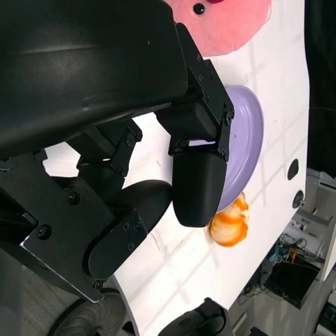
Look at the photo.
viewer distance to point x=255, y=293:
2.594 m
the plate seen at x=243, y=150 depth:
0.466 m
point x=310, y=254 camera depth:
2.523 m
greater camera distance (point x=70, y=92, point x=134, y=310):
point x=134, y=310
